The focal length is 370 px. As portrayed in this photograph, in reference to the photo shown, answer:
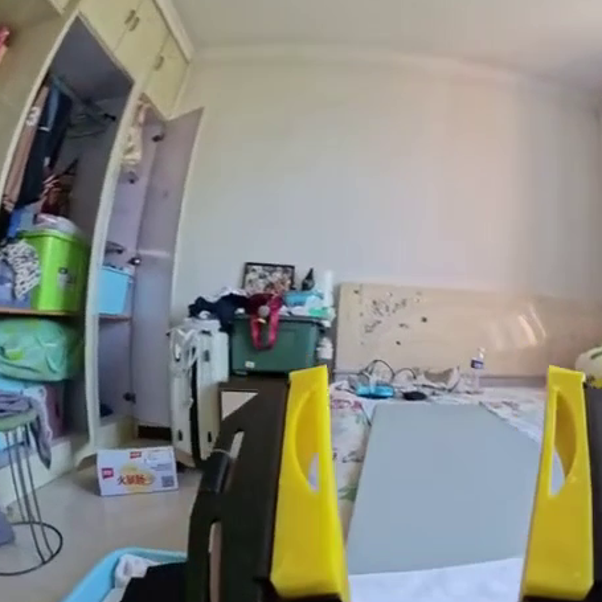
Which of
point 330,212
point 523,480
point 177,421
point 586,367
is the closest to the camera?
point 523,480

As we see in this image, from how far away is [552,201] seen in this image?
2398 millimetres

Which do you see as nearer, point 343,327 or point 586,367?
point 586,367

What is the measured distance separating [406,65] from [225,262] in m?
2.099

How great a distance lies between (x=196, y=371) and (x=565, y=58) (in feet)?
11.462

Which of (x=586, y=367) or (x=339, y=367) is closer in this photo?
(x=586, y=367)

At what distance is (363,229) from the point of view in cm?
258.8

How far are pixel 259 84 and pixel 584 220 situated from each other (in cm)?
284.5

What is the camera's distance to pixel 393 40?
256.1cm

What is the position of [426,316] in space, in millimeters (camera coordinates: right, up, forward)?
(835, -98, 2392)

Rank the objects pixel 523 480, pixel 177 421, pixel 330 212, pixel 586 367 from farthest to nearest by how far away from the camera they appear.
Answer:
1. pixel 330 212
2. pixel 177 421
3. pixel 586 367
4. pixel 523 480

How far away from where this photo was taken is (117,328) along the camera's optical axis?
2755 mm

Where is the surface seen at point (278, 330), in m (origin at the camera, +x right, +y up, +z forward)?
(-0.133, -0.165, 2.205)

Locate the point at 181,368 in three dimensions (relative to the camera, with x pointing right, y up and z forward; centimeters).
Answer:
(-68.1, -35.0, 207.9)

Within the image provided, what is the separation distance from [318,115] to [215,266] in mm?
1343

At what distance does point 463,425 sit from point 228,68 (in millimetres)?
3223

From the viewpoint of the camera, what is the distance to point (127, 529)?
132.2 cm

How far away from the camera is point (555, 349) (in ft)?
7.284

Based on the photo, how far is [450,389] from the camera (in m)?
1.827

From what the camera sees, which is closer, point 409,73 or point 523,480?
point 523,480

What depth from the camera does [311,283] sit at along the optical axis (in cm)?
240.3

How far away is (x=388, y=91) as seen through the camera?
105.52 inches

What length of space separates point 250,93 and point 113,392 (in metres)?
2.471
